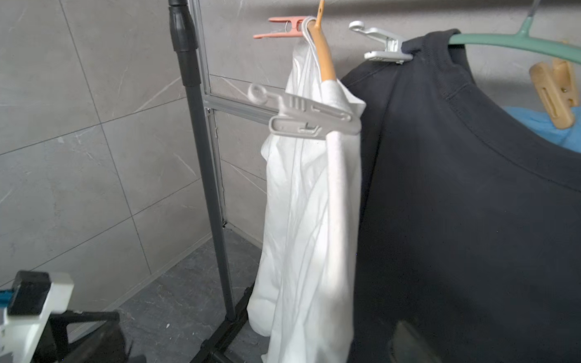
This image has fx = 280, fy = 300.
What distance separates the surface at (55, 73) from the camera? 0.497 metres.
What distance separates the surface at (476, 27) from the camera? 0.386 metres.
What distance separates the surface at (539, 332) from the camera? 0.210 metres.
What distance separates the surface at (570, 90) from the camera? 0.266 metres.
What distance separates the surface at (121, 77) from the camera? 0.597 metres.
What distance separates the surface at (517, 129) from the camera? 0.222 metres.
